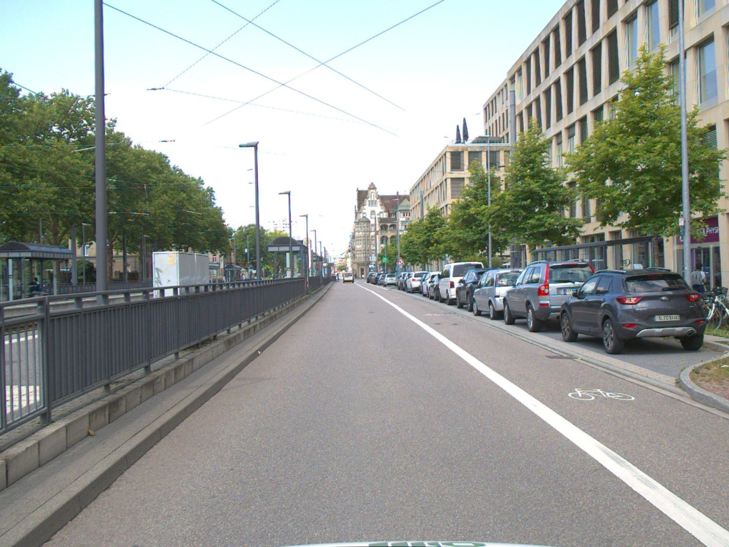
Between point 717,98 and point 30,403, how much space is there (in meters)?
31.5

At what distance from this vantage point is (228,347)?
43.2 ft

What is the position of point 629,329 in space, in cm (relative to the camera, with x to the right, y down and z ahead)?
(482, 97, 1323)

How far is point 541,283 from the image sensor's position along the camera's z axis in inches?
732

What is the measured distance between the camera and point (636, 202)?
2244 centimetres

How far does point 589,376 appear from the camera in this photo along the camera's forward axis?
10.7m

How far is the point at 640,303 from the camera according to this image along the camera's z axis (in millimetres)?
13255

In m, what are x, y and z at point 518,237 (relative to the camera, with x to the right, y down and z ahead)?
(7.84, -1.76, 37.22)

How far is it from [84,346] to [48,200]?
48424 mm

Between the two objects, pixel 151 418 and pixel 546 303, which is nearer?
pixel 151 418

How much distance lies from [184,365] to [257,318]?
9.08 metres

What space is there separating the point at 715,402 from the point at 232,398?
18.3 ft

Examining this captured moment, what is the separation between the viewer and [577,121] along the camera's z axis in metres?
48.8

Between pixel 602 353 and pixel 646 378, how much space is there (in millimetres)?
3003

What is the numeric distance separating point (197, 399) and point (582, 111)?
44125 millimetres

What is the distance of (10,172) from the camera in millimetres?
52127

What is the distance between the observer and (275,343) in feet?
51.7

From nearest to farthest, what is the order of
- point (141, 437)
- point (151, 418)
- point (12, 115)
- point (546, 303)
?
point (141, 437) < point (151, 418) < point (546, 303) < point (12, 115)

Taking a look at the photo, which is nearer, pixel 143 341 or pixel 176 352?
pixel 143 341

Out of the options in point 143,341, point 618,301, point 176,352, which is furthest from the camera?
point 618,301

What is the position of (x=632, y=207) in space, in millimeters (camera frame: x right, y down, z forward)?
(8231, -1924, 22333)

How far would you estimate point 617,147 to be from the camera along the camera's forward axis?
21847 millimetres

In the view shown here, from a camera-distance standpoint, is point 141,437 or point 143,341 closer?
point 141,437
